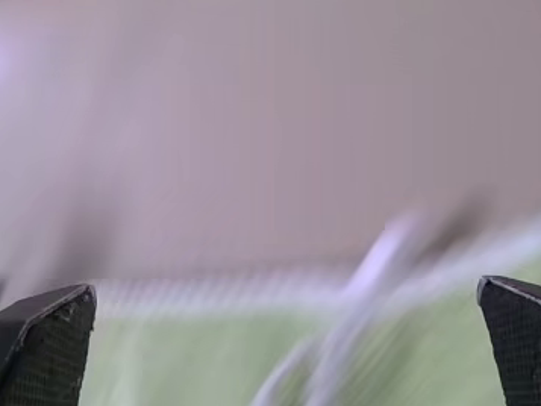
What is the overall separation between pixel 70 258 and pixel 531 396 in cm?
32.2

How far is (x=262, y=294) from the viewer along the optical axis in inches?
9.42

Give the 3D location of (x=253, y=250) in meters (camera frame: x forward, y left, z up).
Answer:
(0.256, 0.007, -0.021)

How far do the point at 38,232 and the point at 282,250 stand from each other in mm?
234

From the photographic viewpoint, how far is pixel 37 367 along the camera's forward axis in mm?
72

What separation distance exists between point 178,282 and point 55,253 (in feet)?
0.455

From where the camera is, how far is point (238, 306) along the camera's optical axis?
246 millimetres

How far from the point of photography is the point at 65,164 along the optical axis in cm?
42.1

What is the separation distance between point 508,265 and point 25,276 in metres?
0.322

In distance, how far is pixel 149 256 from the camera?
1.005 ft

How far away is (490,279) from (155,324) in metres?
0.202

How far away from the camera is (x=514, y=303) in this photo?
92mm

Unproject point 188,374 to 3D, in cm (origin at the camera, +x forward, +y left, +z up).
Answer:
(24.8, 3.5, -7.3)

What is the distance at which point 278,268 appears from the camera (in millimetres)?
241

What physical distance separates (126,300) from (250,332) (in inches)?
3.67

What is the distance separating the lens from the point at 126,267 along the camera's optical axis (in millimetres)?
315

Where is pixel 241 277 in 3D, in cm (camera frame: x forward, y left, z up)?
(25.3, 1.2, -3.2)

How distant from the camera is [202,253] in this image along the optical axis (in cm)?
27.8
